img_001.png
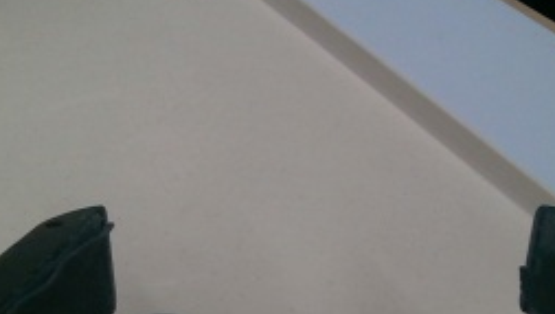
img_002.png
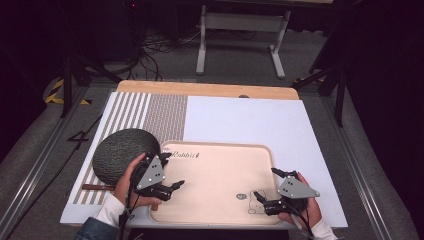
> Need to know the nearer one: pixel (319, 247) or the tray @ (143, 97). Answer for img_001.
pixel (319, 247)
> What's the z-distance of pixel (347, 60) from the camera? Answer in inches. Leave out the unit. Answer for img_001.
10.3
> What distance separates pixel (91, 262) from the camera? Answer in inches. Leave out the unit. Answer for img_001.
3.1
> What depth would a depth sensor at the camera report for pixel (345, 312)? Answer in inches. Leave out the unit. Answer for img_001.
5.9
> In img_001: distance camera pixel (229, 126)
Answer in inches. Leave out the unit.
8.0
